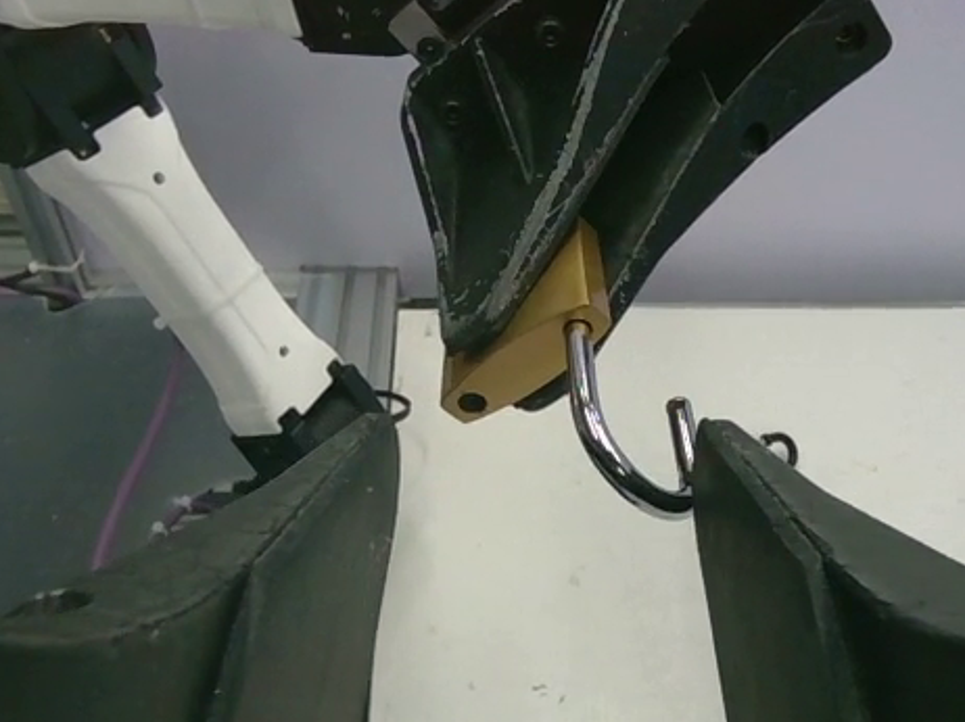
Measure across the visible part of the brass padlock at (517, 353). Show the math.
Actual span ≈ 4.0 cm
Edges: (455, 416), (602, 268)
Apparent span = √((602 - 455)² + (416 - 268)²) = 209 px
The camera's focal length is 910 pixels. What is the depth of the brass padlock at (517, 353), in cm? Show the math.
Depth = focal length × actual span / apparent span = 910 × 4.0 / 209 = 17.4 cm
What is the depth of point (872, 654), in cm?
6.8
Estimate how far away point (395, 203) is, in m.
0.820
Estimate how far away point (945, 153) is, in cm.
81.8
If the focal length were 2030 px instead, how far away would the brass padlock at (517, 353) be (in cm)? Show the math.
Depth = focal length × actual span / apparent span = 2030 × 4.0 / 209 = 38.9 cm
